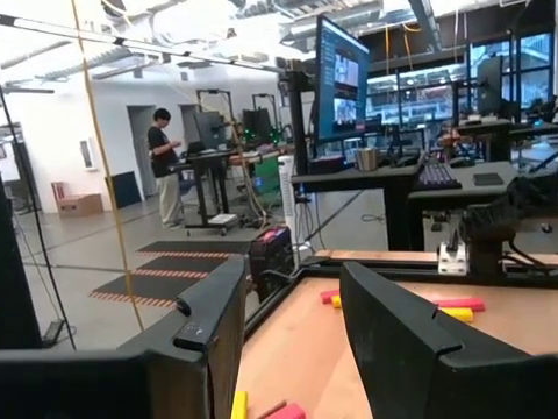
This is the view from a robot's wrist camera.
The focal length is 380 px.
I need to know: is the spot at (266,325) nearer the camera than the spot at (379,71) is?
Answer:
yes
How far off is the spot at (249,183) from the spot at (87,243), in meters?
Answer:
about 2.29 m
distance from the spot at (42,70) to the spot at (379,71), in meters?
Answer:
about 4.85 m
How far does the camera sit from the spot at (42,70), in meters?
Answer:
about 5.39 m
